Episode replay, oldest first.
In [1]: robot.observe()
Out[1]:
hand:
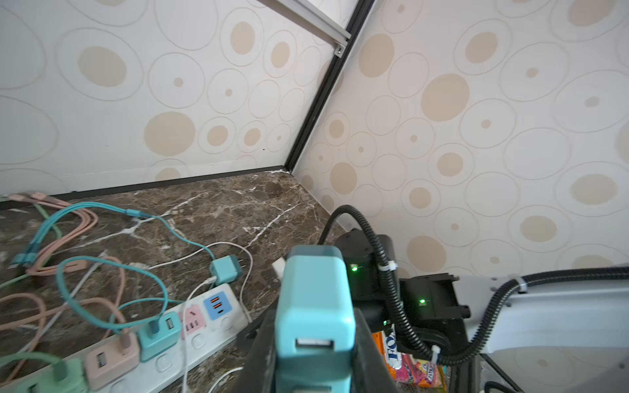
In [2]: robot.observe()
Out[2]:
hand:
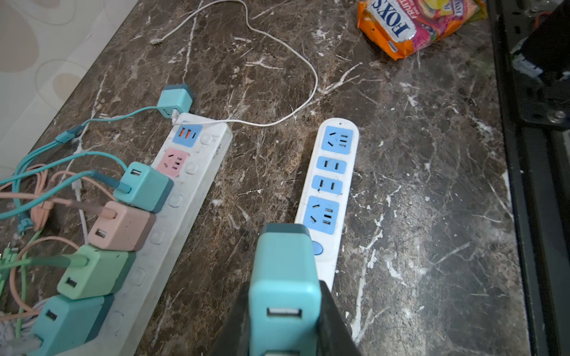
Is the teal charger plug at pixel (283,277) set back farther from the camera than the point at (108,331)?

No

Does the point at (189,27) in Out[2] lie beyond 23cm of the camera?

Yes

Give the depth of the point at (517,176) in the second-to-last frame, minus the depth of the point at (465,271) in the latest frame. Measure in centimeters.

29.3cm

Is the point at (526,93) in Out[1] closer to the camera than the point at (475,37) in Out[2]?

No

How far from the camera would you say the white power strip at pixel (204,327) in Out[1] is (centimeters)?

31.8cm

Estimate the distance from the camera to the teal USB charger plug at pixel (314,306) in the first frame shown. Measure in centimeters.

7.0cm

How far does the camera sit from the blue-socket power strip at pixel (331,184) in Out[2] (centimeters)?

22.5cm

